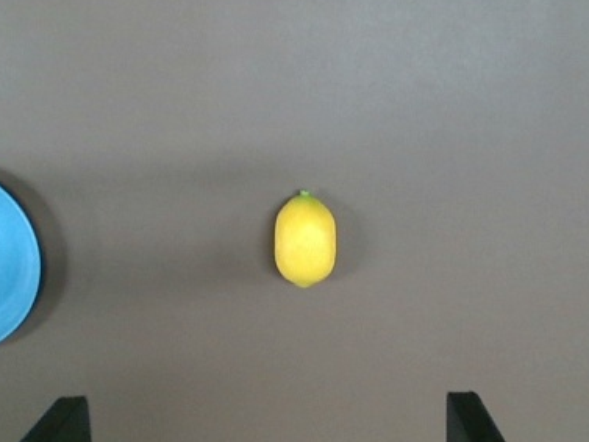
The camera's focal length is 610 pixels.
Prompt: At what distance from the camera does the spot at pixel (246, 356) appear in mm? Roughly is fine.
Response: 649 millimeters.

Prompt: How far is it from the spot at pixel (246, 356) over to the spot at pixel (136, 46) in mm? Roughly is fine.
Response: 337 millimeters.

Prompt: Can you tell how far the spot at pixel (163, 403) is from the camera in mm? Roughly is fine.
Response: 662 millimeters.

Prompt: does the spot at pixel (488, 230) exceed 880 millimeters in distance from the camera
Response: No.

Prompt: Depth reading at the spot at pixel (136, 46) in mm? Roughly is fine.
Response: 585 millimeters.

Prompt: I want to know how far the spot at pixel (422, 202) is from the camera. (in mm) Roughly is fine.
Response: 609 millimeters.

Prompt: In this picture, how far from the camera is the spot at pixel (44, 52) in mm? Roughly is fine.
Response: 589 millimeters.

Prompt: The spot at pixel (221, 397) to the spot at pixel (488, 230), how far in mm? Roughly is fine.
Response: 331 millimeters.

